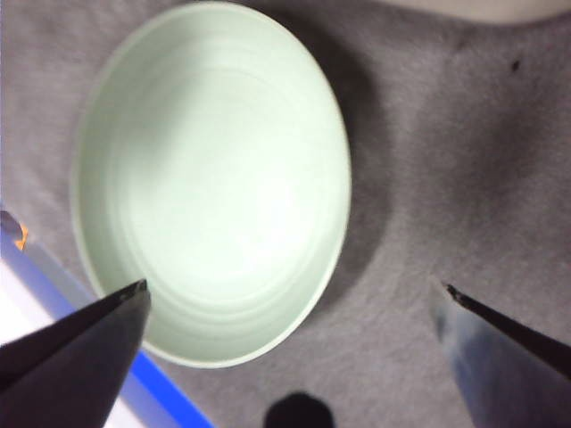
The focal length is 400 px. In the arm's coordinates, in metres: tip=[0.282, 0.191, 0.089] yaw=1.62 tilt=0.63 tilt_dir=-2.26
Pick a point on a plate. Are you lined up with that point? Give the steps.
Plate: at (210, 179)
Going straight down, the gripper lands at: (362, 270)
Error right in the picture ≈ -0.095 m
Error up in the picture ≈ 0.050 m
Picture right, in the arm's axes = (cos(yaw), sin(yaw)) = (cos(1.62), sin(1.62)) = (-0.049, 0.999)
Picture up, in the arm's axes = (-sin(yaw), cos(yaw)) = (-0.999, -0.049)
Move = error right × picture right + error up × picture up = -0.095 × (-0.049, 0.999) + 0.050 × (-0.999, -0.049) = (-0.045, -0.097) m
Target = tip + move = (0.282, 0.191) + (-0.045, -0.097) = (0.237, 0.094) m
Distance to move = √((-0.045)² + (-0.097)²) = 0.107 m
Lined up (within 0.02 m)? 0.107 ≥ 0.02, so no
